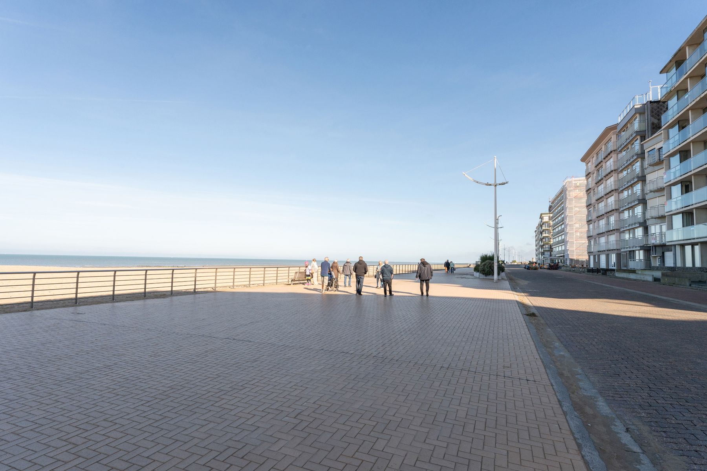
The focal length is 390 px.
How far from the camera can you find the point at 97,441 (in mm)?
3477

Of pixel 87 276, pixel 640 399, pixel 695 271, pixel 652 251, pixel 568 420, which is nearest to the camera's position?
pixel 568 420

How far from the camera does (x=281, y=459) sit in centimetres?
318

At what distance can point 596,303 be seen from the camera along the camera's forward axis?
15.1m

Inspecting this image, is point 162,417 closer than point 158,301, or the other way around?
point 162,417

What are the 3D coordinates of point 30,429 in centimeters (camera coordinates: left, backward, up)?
(306, -368, -184)

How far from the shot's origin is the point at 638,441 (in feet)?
12.1

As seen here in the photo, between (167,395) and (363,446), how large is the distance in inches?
102

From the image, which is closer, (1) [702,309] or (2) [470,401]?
(2) [470,401]

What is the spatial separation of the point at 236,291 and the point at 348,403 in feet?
48.4

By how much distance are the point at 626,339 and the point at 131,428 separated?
9231mm

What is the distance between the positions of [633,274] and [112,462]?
44.9 meters

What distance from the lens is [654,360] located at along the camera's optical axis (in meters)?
6.61

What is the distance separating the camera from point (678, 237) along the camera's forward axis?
31031mm

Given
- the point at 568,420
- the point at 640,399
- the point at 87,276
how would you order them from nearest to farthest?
1. the point at 568,420
2. the point at 640,399
3. the point at 87,276

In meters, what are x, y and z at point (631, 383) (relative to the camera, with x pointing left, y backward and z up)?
(-3.88, -5.40, -2.07)

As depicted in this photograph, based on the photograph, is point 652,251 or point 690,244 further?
point 652,251

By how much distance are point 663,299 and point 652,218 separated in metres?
27.8

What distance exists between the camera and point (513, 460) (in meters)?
3.20

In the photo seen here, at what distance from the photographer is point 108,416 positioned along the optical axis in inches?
157

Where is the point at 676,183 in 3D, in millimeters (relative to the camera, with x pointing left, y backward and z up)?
(-27499, -33031, 4402)

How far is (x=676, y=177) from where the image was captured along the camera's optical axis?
3189 cm

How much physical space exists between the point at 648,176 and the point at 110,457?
50.6 meters
